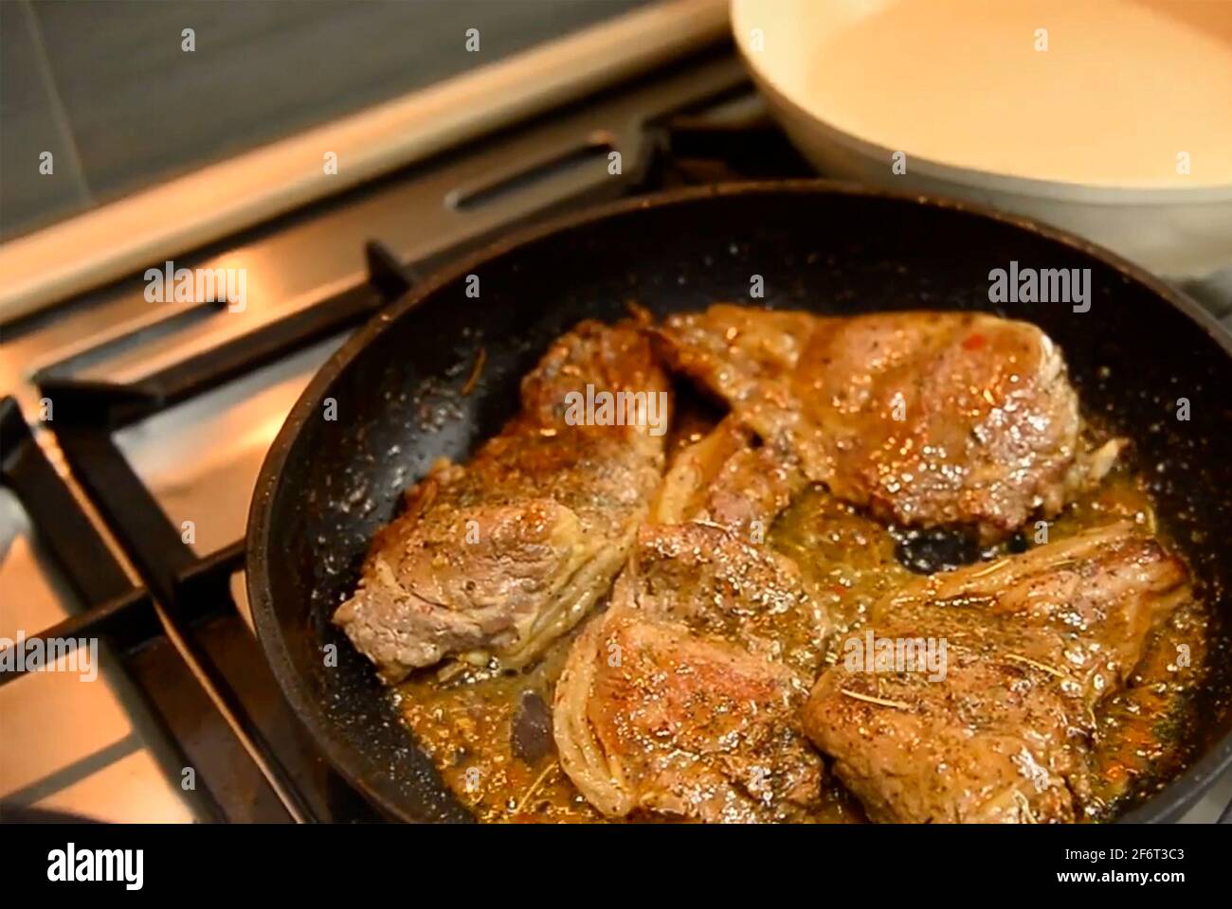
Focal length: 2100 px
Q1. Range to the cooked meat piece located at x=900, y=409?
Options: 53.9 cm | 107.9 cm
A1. 53.9 cm

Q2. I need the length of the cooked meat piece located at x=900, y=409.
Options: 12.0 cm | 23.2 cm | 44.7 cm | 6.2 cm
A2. 12.0 cm

